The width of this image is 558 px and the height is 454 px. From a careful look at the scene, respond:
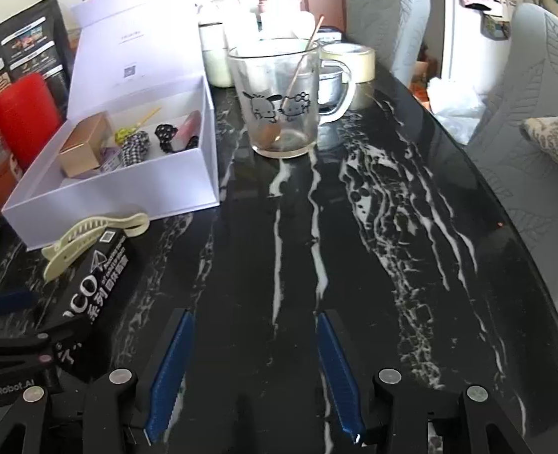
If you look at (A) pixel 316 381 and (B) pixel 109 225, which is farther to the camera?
(B) pixel 109 225

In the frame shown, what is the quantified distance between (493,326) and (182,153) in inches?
10.14

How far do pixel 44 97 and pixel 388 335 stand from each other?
490 mm

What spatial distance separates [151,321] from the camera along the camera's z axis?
19.0cm

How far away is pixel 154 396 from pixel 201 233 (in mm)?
184

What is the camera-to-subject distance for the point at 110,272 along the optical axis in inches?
8.14

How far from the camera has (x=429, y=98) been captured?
1.641 metres

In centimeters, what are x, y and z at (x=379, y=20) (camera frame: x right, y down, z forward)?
(25.7, -50.5, 60.8)

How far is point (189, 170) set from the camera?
0.238 m

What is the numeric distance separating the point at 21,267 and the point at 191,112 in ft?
0.949

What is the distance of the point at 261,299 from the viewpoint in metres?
0.196

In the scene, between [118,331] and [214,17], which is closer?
[118,331]

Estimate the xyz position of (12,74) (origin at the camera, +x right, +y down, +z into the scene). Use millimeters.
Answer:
(-430, -258, 317)

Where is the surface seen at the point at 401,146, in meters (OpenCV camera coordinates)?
(0.135, -0.088, 0.311)

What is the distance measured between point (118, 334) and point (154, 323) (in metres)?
0.029

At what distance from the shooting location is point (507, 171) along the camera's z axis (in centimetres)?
37.2

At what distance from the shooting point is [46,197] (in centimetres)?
21.9

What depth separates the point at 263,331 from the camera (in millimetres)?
180

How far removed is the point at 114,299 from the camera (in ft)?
0.669

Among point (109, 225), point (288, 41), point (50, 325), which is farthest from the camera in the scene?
point (288, 41)

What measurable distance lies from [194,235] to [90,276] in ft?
0.298

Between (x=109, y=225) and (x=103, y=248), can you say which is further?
(x=109, y=225)

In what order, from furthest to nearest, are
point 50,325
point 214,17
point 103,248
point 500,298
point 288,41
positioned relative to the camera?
point 214,17 > point 288,41 > point 103,248 > point 500,298 > point 50,325
